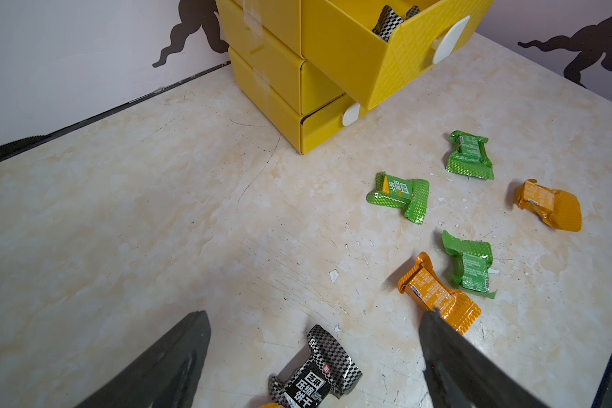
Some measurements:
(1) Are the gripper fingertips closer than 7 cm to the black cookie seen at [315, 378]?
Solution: Nope.
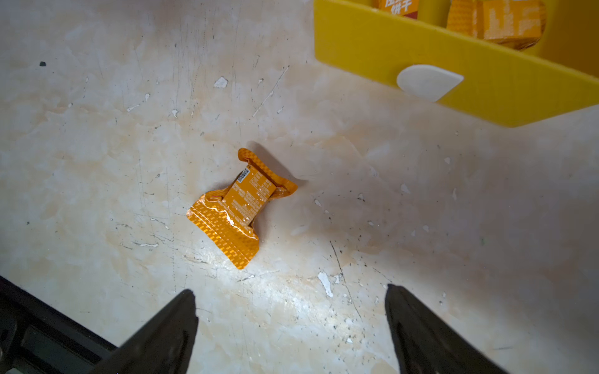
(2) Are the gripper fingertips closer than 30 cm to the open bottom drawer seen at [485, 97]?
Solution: Yep.
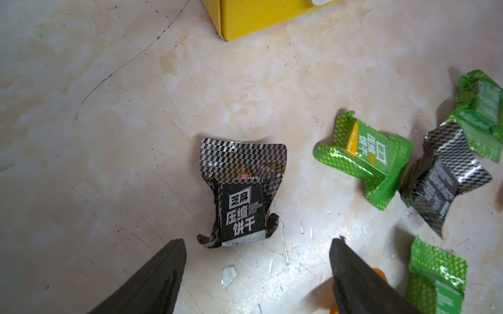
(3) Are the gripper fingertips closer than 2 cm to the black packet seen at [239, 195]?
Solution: Nope.
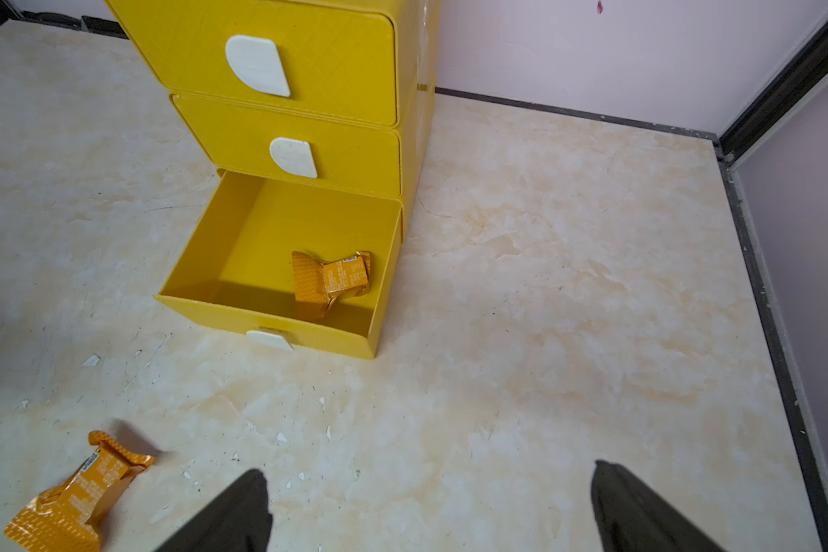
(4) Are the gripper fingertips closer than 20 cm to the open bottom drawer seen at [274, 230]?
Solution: Nope.
